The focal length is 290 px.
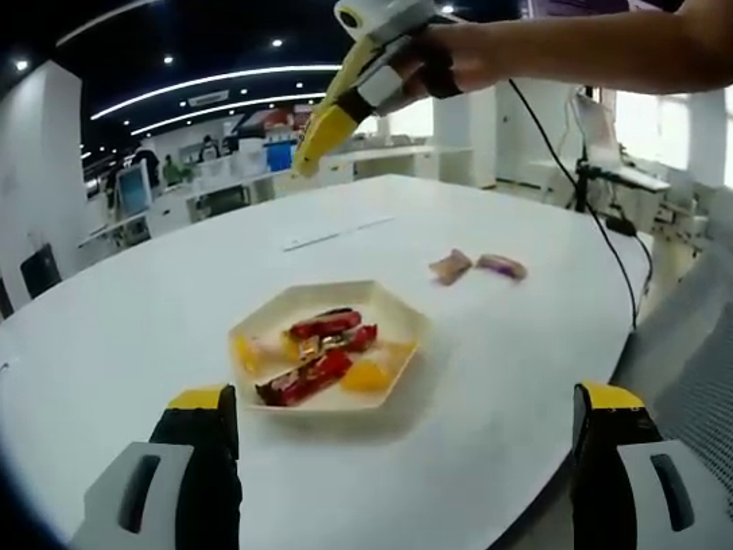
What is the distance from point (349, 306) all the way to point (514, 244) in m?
0.36

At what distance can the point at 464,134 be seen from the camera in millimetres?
3893

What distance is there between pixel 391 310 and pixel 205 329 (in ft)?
0.87

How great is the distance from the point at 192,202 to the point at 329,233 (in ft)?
7.24

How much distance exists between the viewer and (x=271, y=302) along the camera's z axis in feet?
1.14

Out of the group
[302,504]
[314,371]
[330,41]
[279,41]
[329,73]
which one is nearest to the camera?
[302,504]

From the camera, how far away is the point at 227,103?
5.04 metres

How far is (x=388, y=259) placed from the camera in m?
0.50

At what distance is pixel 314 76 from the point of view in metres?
5.23

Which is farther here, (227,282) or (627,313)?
(227,282)

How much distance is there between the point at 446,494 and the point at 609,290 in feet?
1.29

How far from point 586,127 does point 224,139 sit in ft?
23.13

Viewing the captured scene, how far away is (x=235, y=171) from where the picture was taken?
7.288 feet

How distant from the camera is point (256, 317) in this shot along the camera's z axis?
324mm

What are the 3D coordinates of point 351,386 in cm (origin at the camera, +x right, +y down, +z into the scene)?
(-1.6, 10.0, 24.4)

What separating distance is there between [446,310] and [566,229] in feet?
1.53

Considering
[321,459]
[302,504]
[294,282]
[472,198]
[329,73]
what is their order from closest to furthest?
1. [302,504]
2. [321,459]
3. [294,282]
4. [472,198]
5. [329,73]

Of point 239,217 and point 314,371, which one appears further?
point 239,217

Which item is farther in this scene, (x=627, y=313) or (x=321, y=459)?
(x=627, y=313)

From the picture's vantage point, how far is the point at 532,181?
415.2 centimetres

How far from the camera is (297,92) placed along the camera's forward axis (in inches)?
221.08

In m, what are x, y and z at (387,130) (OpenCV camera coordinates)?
(0.376, -3.011, 5.381)

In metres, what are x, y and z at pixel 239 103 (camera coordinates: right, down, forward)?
(-3.031, -3.846, 5.171)
